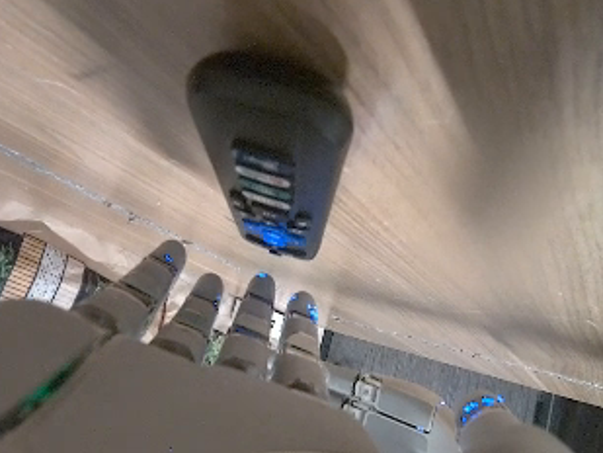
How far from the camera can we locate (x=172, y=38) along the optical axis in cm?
11.6

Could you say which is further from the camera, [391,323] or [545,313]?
[391,323]

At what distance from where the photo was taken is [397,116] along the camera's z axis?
0.390ft

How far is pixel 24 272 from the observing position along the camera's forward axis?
0.52 m

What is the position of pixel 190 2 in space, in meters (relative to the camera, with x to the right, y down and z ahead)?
(-0.026, -0.047, 0.102)

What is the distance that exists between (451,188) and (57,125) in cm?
18.2

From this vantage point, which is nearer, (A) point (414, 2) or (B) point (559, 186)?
(A) point (414, 2)

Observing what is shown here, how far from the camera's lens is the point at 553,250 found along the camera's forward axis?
17.0cm

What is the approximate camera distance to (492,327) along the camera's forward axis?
334 millimetres

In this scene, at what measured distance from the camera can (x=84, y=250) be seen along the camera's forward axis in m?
0.59

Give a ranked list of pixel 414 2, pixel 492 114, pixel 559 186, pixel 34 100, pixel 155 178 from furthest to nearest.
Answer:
pixel 155 178, pixel 34 100, pixel 559 186, pixel 492 114, pixel 414 2

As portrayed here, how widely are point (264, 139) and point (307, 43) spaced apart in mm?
22

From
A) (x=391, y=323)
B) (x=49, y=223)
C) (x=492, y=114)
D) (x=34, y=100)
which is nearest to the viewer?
(x=492, y=114)

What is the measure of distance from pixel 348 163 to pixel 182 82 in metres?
0.06

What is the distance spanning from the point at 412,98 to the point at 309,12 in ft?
0.11

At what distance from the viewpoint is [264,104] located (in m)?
0.10

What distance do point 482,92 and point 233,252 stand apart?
302 millimetres

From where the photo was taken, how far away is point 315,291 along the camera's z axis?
1.463 ft

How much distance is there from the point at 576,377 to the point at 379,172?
1.309 ft

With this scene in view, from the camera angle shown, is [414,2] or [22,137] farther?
[22,137]

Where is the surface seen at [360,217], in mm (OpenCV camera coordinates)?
(26, -3, 201)

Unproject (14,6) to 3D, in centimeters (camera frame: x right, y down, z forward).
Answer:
(-8.2, -5.8, 12.5)

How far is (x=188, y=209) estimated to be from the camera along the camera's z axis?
11.36 inches
